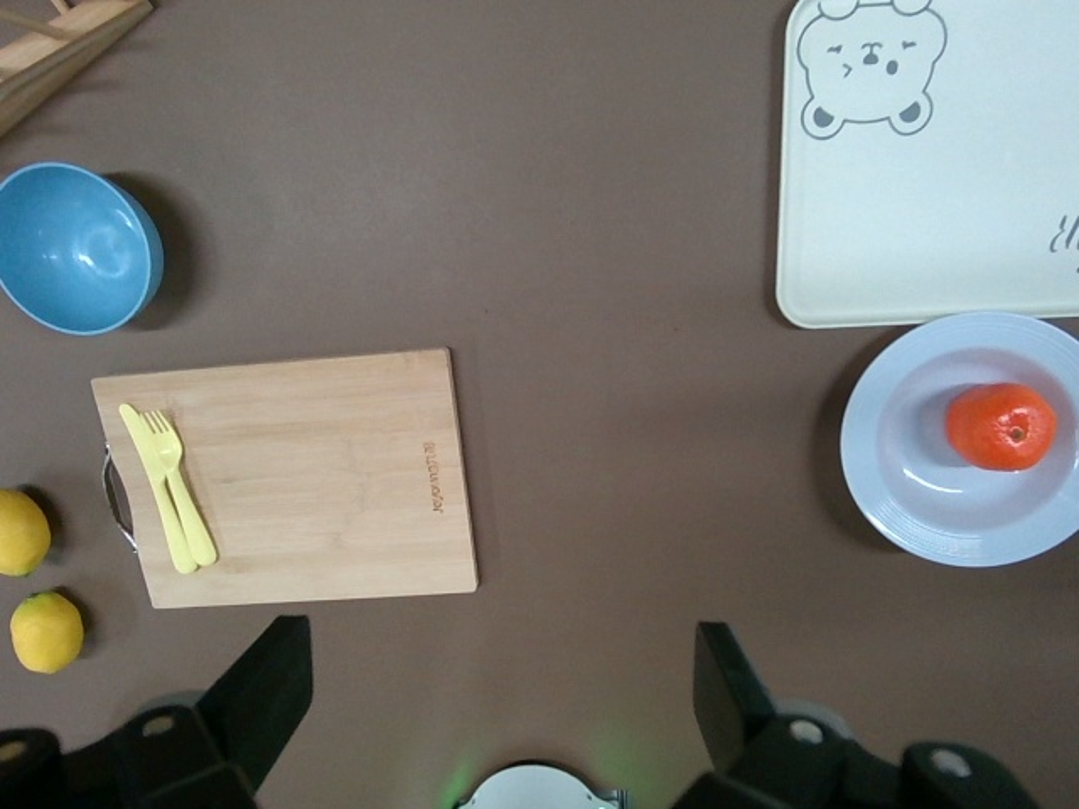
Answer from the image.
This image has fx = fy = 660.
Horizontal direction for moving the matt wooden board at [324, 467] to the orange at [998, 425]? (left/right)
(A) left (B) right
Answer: B
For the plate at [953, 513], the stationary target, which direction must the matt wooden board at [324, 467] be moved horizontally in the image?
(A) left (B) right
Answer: B
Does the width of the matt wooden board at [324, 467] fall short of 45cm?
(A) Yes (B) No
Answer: A
